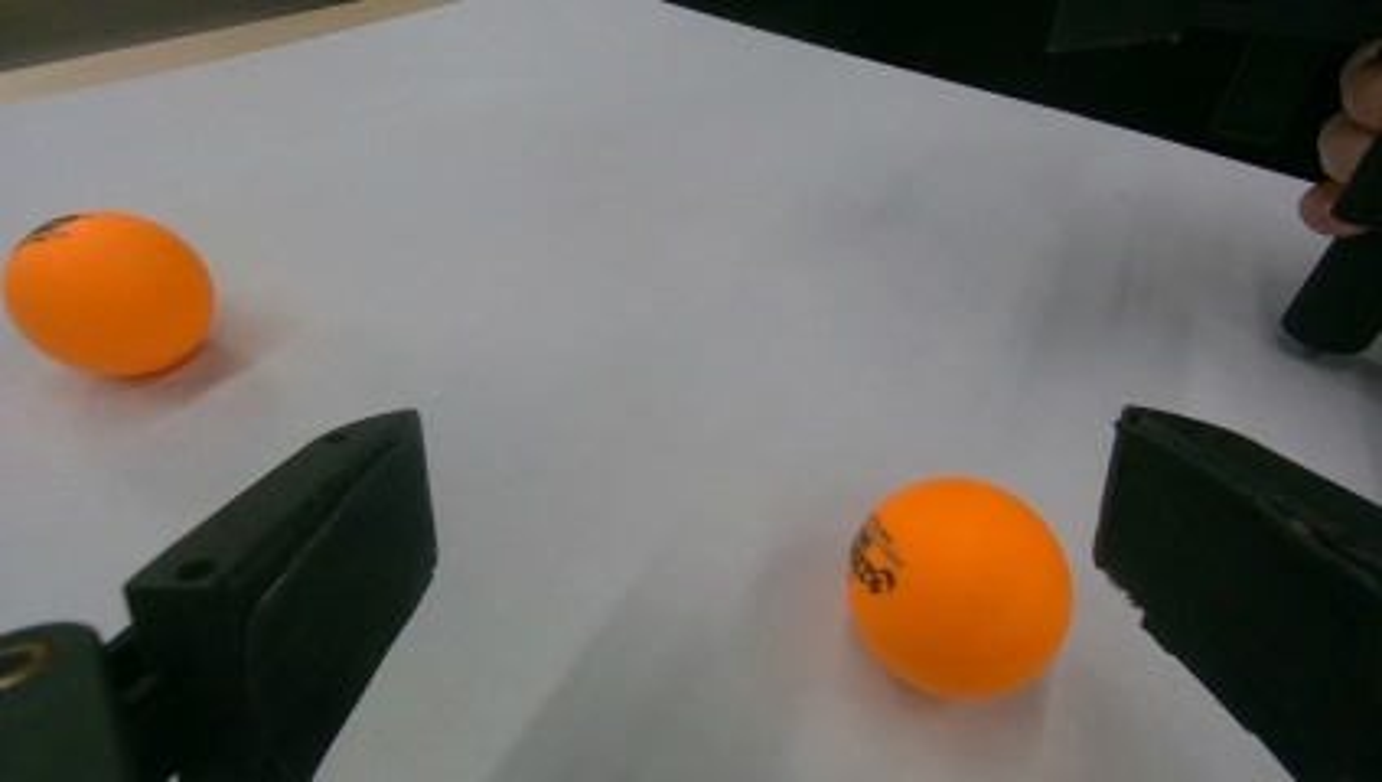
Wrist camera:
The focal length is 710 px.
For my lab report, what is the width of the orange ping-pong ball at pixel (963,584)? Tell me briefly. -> It measures about 3.8 centimetres.
